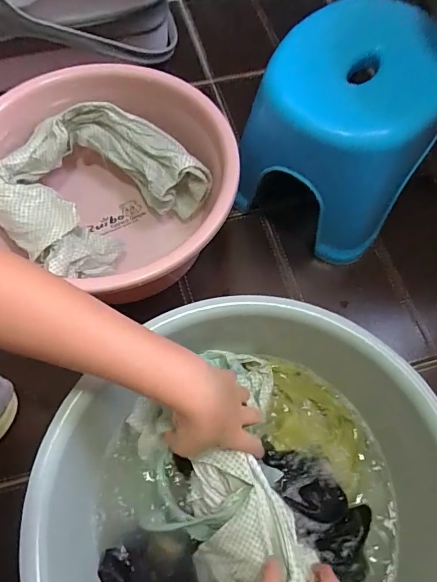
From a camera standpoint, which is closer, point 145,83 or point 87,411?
point 87,411

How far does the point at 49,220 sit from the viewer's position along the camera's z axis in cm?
51.2

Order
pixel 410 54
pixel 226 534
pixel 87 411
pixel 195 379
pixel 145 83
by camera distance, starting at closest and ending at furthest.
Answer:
pixel 195 379, pixel 226 534, pixel 87 411, pixel 410 54, pixel 145 83

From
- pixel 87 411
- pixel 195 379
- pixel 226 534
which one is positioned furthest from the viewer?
pixel 87 411

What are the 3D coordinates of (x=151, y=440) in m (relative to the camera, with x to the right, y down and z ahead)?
(-0.075, 0.168, 0.452)

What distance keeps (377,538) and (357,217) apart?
1.297ft

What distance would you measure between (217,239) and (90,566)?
0.47m

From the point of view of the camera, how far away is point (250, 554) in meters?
0.39

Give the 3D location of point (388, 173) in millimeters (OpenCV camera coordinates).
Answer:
(218, -151, 530)

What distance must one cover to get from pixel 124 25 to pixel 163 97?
0.720ft

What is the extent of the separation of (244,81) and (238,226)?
29.8cm

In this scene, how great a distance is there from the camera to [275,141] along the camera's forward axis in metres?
0.52

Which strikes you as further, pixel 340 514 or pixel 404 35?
pixel 404 35

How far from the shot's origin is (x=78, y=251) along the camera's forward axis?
1.630ft

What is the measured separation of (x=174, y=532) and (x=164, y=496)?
1.56 inches

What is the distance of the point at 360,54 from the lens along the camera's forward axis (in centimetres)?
52.8

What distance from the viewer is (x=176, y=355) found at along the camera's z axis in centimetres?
31.7

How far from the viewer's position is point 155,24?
0.74 metres

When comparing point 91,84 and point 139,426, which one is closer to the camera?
point 139,426

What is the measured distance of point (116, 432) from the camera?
0.45m

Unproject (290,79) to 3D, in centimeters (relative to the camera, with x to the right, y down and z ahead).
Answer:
(8.7, -25.3, 50.4)

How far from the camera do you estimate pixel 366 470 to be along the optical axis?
1.456 ft

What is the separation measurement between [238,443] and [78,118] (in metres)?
0.48
